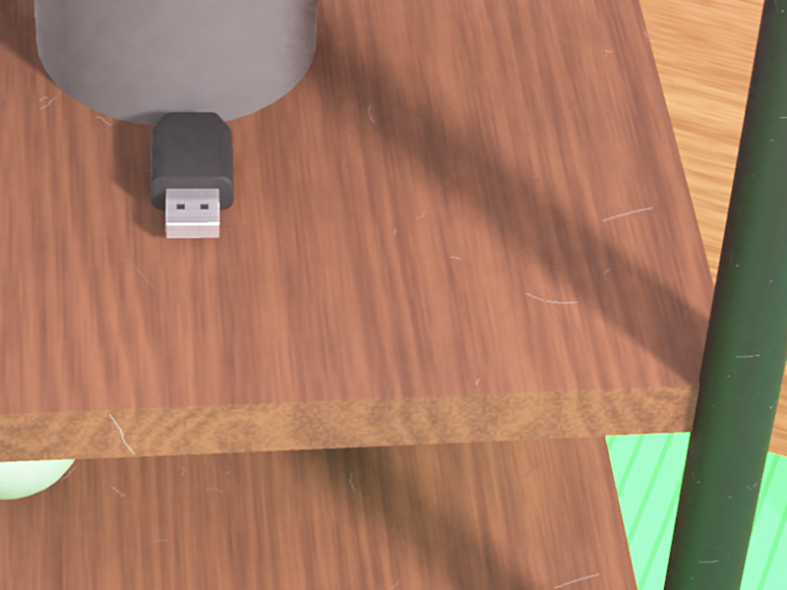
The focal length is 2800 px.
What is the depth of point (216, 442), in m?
0.604
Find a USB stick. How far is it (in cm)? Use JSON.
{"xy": [192, 172], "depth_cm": 63.4}
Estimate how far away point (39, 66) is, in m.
0.675
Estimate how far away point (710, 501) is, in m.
0.622
